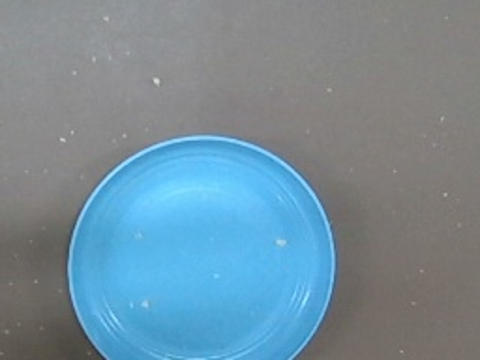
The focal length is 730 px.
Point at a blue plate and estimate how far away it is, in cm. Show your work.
Pixel: (201, 248)
Endpoints: (68, 266), (334, 266)
Apparent span = 334 − 68 = 266 px
Physical span ≈ 19.9 cm
Depth = focal length × physical span ÷ apparent span = 730 × 19.9 ÷ 266 = 54.6 cm
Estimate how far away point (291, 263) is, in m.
0.557
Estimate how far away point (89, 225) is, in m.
0.535
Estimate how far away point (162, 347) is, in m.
0.567
